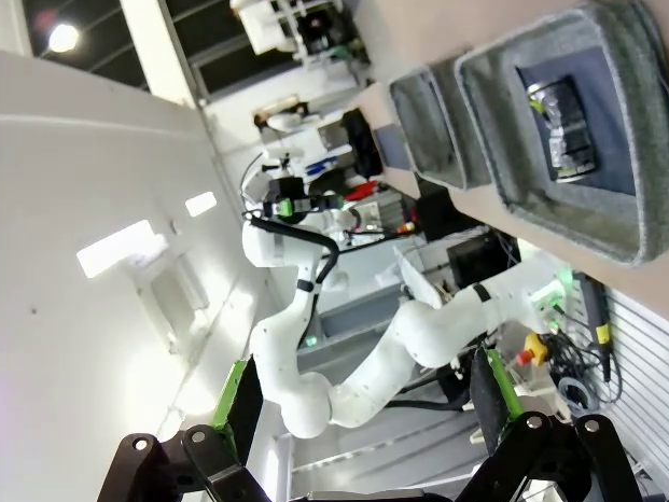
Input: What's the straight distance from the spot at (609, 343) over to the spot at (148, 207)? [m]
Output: 3.32 m.
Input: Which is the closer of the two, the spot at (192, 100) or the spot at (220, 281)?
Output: The spot at (220, 281).
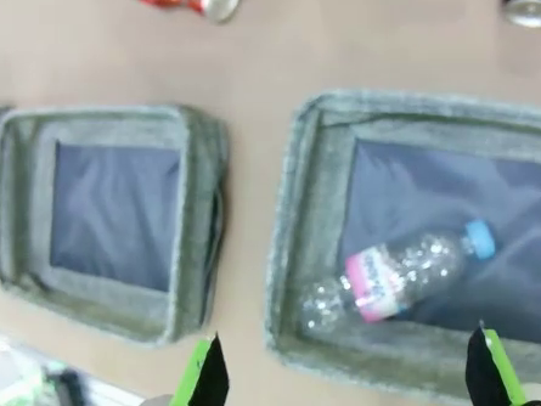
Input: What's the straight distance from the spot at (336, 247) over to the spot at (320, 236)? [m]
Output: 0.02 m.
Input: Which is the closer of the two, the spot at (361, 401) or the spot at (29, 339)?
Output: The spot at (361, 401).
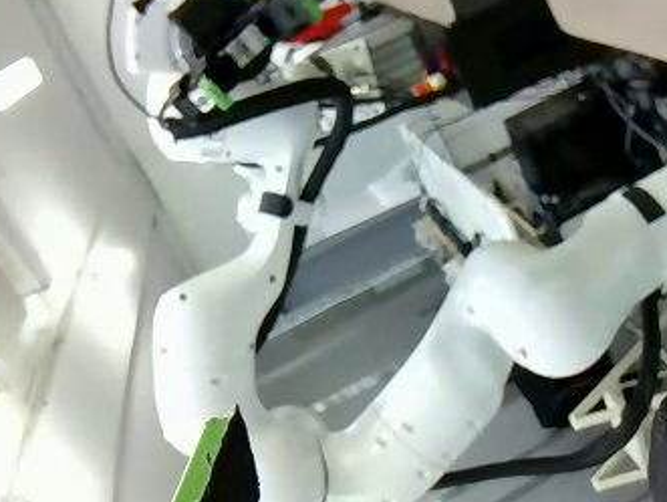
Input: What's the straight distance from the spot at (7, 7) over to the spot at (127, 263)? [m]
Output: 1.97 m.
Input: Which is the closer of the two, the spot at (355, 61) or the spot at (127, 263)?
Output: The spot at (355, 61).
